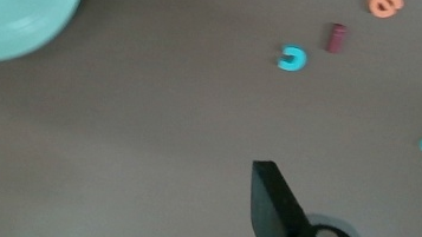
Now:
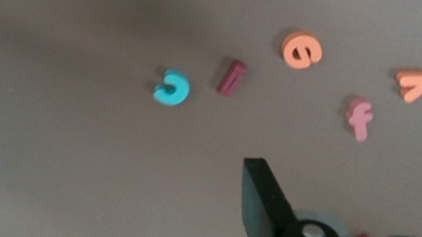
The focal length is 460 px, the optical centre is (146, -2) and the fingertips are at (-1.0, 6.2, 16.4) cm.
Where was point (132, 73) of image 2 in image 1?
[258, 54]
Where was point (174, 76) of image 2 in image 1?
[290, 48]
